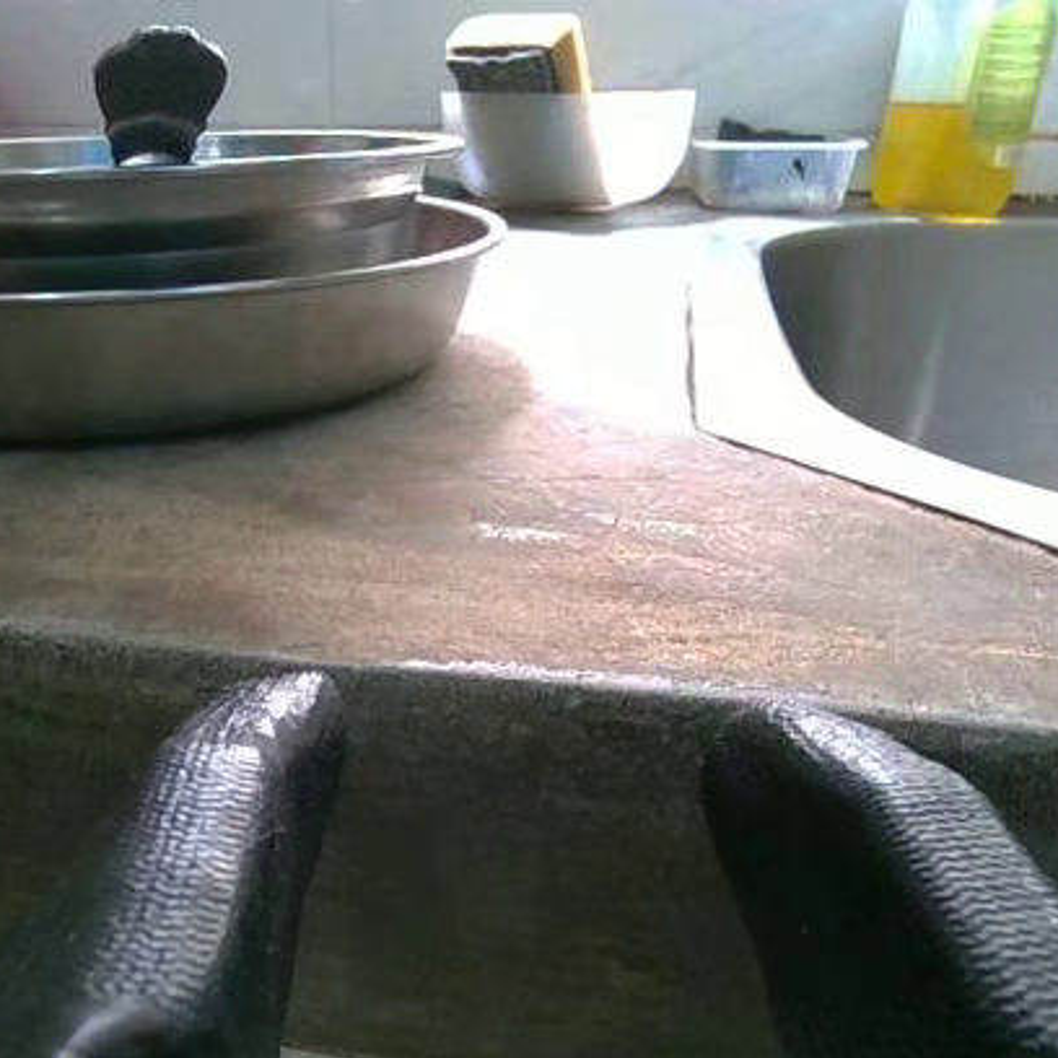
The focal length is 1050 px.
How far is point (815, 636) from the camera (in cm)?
14.2
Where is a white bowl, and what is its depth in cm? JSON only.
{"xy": [569, 154], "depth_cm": 52.3}
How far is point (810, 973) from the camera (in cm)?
7.9
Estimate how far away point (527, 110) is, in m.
0.515
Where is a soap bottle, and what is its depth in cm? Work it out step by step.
Pixel: (973, 58)
Edges: (893, 89), (1032, 117)
Apparent span = √((1032 - 893)² + (117 - 89)²) = 142 px
Actual span ≈ 6.9 cm
Distance from the camera = focal length × actual span / apparent span = 1050 × 6.9 / 142 = 51.0 cm
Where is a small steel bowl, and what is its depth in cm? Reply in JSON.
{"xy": [35, 364], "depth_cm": 19.4}
